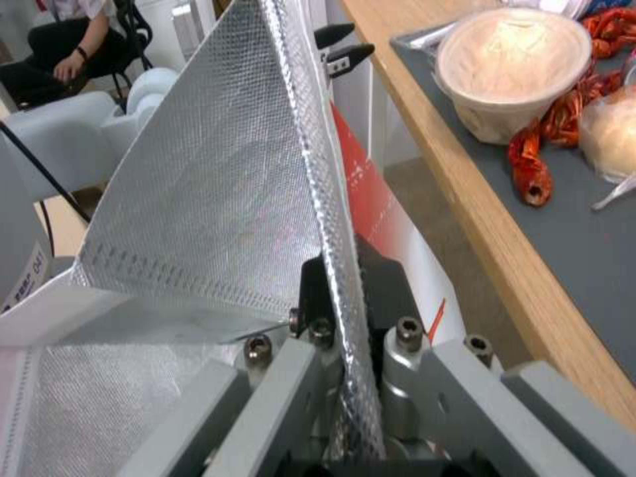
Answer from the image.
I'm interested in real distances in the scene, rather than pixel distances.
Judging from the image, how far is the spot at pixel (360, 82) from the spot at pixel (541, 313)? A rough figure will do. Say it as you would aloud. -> one thousand two hundred eighty-four millimetres
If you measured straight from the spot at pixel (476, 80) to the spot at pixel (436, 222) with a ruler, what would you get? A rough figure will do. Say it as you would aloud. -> one thousand twenty-two millimetres
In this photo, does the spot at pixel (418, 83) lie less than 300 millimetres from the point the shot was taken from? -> nope
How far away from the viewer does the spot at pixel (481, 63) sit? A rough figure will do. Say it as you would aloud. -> four hundred thirteen millimetres
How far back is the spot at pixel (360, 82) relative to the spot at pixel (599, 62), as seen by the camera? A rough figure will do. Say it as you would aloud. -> nine hundred fifty-seven millimetres
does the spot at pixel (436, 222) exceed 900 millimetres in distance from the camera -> yep
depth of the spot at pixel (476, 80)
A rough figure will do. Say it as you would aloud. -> three hundred ninety-seven millimetres
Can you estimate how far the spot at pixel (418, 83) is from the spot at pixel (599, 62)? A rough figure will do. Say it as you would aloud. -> two hundred forty-five millimetres
